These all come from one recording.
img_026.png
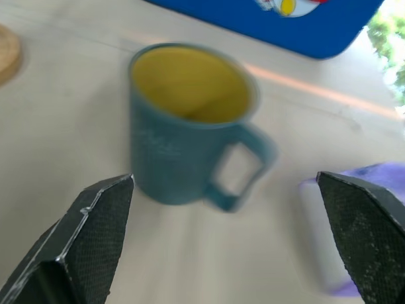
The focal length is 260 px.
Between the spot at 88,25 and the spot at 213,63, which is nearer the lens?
The spot at 213,63.
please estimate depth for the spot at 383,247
6.6 cm.
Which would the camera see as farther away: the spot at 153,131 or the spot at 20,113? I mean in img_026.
The spot at 20,113.
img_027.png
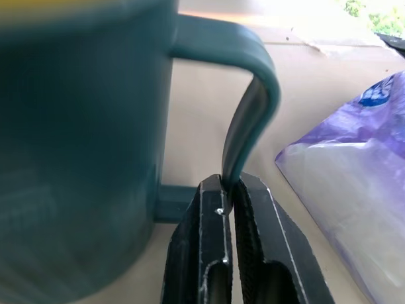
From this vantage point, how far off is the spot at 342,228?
11.3 cm.
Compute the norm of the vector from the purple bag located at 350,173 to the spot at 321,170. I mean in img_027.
1.3 cm.
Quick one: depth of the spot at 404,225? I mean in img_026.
6.2 cm.
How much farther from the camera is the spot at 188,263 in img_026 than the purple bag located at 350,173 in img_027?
6.7 cm.
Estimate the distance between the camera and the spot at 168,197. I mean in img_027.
10.8 cm.
